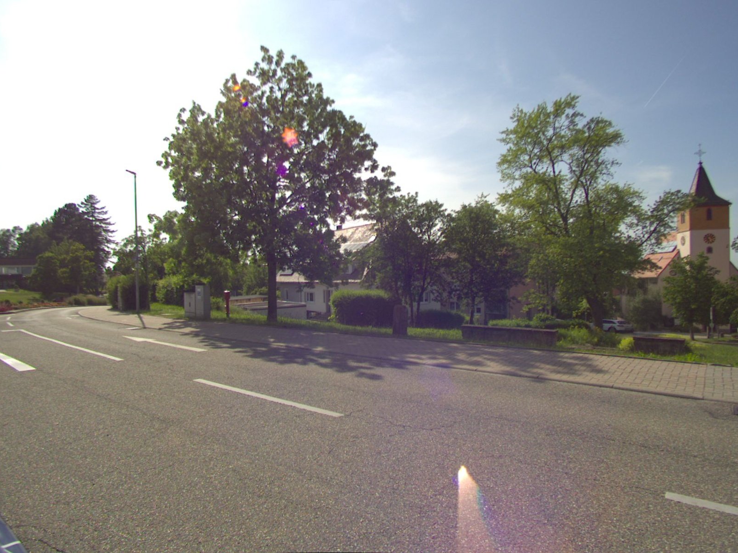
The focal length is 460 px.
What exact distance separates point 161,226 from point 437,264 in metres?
17.0

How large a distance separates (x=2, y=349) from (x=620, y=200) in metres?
33.2

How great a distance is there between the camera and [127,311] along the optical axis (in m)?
27.4

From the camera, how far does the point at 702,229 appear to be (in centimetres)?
7259

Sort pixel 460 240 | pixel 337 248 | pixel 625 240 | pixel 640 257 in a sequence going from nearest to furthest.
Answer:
pixel 337 248, pixel 460 240, pixel 640 257, pixel 625 240

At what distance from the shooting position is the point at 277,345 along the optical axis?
435 inches

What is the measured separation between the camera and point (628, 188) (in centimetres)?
3656

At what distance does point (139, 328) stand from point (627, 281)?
2791 cm

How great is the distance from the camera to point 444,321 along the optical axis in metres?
26.8

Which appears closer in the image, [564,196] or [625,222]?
[564,196]

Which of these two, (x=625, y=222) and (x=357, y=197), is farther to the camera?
(x=625, y=222)

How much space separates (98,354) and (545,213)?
31.2 meters

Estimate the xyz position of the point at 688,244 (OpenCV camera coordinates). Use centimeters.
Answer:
(4834, -475, 7327)

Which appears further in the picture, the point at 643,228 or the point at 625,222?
the point at 625,222

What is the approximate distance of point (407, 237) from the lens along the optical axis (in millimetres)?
28448

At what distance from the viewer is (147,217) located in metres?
20.5

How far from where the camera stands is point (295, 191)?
19781mm

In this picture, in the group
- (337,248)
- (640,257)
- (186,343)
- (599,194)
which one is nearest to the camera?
(186,343)

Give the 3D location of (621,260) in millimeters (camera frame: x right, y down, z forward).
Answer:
(15050, -925, 28555)

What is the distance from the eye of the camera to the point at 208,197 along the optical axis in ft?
58.4

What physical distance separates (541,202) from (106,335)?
28300 millimetres

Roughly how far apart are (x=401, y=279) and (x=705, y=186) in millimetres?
68607

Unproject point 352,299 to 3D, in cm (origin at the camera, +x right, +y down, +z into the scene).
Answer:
(-88, 115, 2327)
